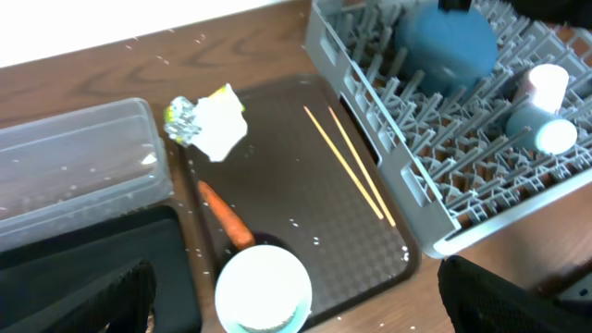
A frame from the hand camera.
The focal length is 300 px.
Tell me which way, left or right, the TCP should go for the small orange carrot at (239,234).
left
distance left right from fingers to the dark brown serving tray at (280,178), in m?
left: 0.03 m
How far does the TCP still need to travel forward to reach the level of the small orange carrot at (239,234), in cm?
about 27 cm
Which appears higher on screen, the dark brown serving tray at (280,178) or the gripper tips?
the dark brown serving tray at (280,178)
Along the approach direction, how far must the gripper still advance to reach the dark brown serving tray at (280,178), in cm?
about 36 cm
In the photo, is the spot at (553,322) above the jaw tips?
no
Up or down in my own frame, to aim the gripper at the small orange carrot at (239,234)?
down
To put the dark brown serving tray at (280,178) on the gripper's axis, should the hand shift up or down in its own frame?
down
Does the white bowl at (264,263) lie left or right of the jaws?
left
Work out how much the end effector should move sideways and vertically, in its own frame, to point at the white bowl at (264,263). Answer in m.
left: 0.05 m, down: 0.22 m
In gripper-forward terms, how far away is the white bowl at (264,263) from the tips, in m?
about 0.24 m
